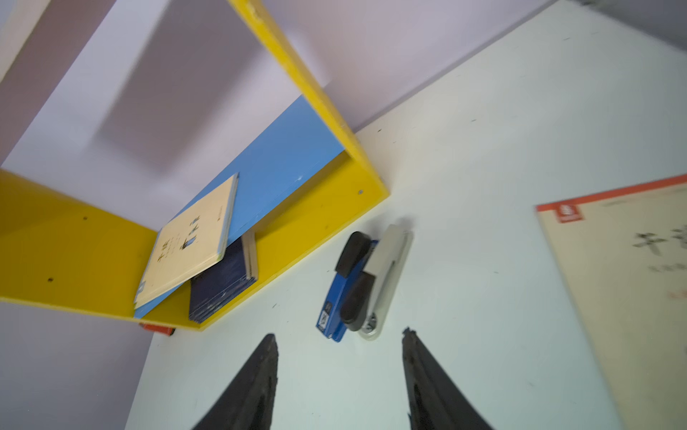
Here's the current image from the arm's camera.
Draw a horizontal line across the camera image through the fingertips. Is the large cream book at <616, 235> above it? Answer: Yes
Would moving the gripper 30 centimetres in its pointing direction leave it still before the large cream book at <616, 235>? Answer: No
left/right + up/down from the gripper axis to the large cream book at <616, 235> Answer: Right: 27 centimetres / down: 4 centimetres
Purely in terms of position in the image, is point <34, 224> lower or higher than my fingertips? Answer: Higher
